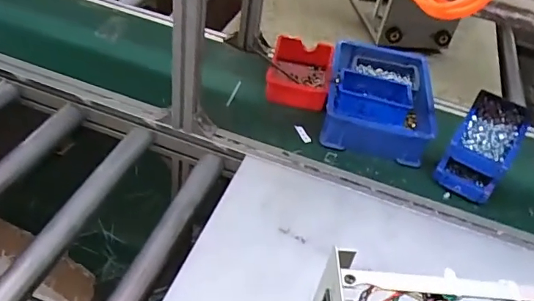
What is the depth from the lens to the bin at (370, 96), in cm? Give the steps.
Opposite edges: (325, 103), (437, 125)
Actual size across the view: about 23.8 cm
Size in the image = sqrt((437 - 325)^2 + (125 - 103)^2) = 114 px
Focal length: about 470 px
Depth = focal length * actual size / size in the image = 470 * 23.8 / 114 = 98.1 cm
